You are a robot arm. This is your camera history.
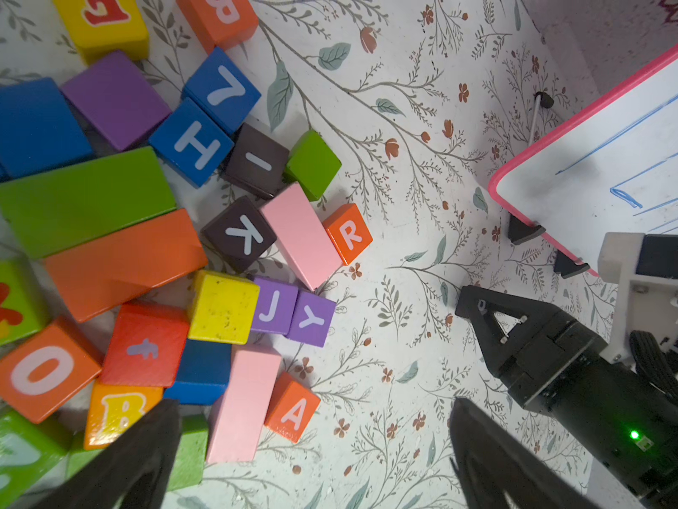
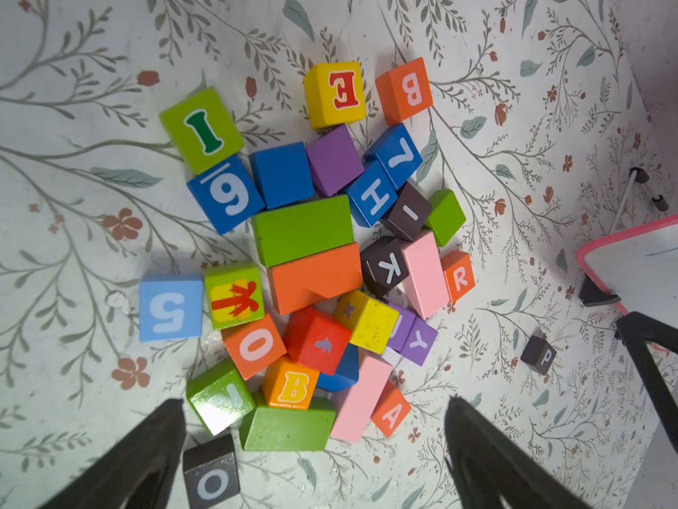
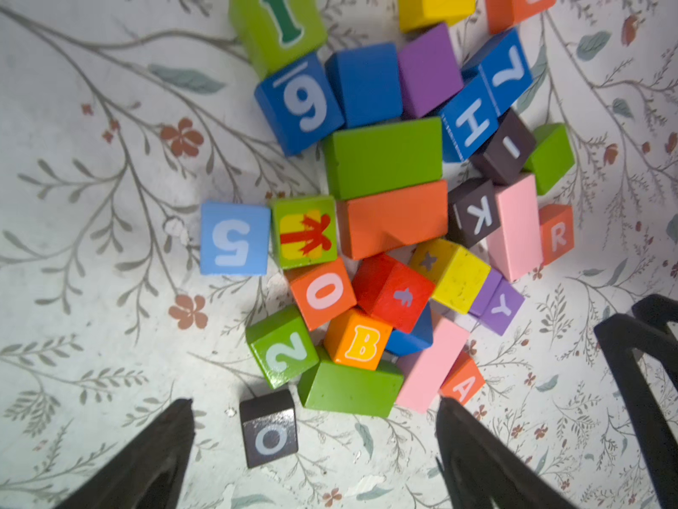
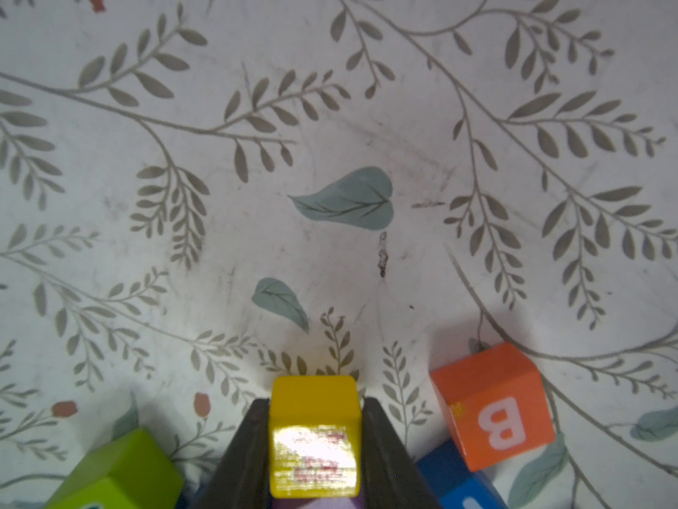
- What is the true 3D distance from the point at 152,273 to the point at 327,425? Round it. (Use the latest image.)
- about 7 cm
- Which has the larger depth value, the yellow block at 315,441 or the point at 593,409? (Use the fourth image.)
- the point at 593,409
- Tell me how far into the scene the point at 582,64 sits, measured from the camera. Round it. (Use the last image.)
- about 9 cm
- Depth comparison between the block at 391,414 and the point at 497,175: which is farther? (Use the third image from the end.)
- the point at 497,175
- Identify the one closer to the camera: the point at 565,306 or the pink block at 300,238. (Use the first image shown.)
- the pink block at 300,238
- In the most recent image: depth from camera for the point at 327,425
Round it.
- about 9 cm
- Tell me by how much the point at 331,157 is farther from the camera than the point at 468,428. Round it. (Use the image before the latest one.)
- about 6 cm
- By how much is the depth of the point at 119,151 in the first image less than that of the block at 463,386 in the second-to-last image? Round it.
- 8 cm
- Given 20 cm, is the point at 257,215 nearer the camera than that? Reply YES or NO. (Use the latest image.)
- YES
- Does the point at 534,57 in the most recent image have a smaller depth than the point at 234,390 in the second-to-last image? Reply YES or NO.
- YES
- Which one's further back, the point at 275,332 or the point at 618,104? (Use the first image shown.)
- the point at 618,104
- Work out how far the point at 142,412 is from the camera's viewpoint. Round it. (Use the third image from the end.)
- about 16 cm
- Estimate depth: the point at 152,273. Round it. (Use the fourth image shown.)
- about 9 cm
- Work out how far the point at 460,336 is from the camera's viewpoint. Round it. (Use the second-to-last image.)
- about 19 cm
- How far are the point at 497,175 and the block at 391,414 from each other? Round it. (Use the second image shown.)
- about 21 cm
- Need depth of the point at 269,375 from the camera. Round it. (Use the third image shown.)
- about 14 cm
